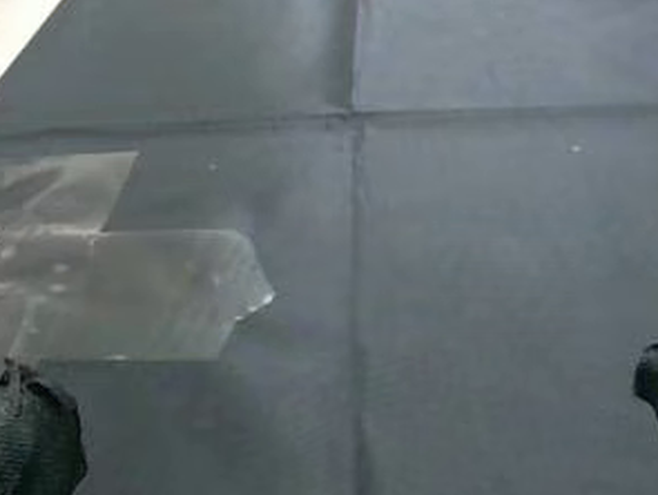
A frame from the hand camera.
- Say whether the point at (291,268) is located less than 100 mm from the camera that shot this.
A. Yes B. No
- B. No
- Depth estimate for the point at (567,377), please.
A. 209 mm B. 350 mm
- A. 209 mm
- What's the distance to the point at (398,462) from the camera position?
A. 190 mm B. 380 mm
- A. 190 mm
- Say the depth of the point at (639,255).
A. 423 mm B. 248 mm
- B. 248 mm
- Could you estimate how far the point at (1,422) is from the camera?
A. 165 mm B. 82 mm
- B. 82 mm
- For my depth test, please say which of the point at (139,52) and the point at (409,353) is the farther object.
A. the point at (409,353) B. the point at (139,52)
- B. the point at (139,52)
